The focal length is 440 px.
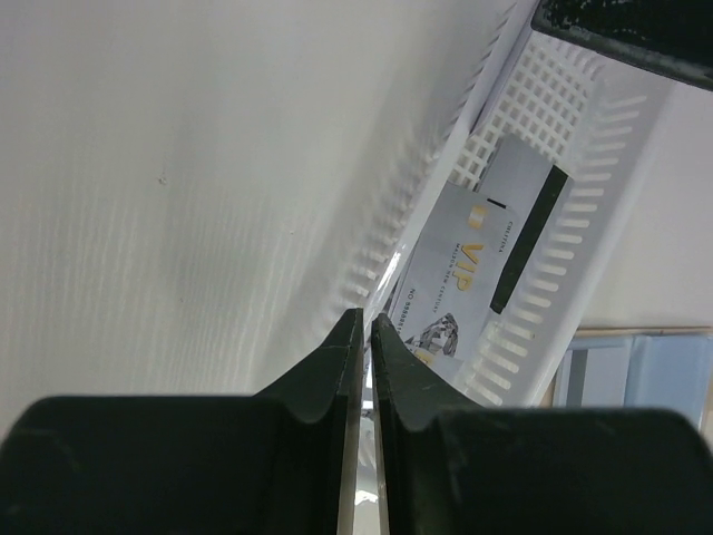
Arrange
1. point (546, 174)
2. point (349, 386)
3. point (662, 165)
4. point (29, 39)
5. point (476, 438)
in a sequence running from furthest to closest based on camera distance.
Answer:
1. point (662, 165)
2. point (546, 174)
3. point (29, 39)
4. point (349, 386)
5. point (476, 438)

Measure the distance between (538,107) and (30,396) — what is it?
29.0 cm

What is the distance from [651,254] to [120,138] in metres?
0.315

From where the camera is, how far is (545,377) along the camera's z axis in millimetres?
257

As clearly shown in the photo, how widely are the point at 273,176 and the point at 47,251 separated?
102 mm

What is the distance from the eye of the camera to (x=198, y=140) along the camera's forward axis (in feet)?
0.644

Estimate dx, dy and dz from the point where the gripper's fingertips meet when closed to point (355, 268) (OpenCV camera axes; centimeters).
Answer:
(-0.4, -1.9, 7.5)

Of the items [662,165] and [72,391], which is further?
[662,165]

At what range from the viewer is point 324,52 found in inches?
8.19

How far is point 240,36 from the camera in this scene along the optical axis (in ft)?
0.644

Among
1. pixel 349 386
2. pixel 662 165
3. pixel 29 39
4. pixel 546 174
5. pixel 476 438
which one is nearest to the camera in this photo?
pixel 476 438

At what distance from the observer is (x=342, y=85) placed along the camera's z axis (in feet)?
0.696

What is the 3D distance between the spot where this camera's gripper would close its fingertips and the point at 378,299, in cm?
7.9

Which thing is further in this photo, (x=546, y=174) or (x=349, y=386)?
(x=546, y=174)

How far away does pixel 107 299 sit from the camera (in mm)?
192

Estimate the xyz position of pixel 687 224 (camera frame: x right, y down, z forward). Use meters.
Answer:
(0.221, -0.030, 0.291)

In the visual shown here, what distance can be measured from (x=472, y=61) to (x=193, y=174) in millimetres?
156

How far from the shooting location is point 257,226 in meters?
0.208

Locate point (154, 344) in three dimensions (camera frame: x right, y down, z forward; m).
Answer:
(-0.096, 0.035, 0.200)

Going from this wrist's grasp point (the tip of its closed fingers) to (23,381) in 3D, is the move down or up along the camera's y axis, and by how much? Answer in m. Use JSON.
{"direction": "down", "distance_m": 0.030}

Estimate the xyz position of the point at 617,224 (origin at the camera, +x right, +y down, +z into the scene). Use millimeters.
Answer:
(139, -24, 234)

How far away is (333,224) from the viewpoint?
0.718ft

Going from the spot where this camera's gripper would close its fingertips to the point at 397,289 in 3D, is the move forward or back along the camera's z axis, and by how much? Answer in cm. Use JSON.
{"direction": "forward", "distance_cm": 7.8}

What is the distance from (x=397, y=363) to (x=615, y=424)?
0.219 ft

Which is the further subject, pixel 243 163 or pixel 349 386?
pixel 243 163

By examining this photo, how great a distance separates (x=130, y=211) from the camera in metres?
0.191

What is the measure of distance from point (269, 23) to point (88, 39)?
2.99 inches
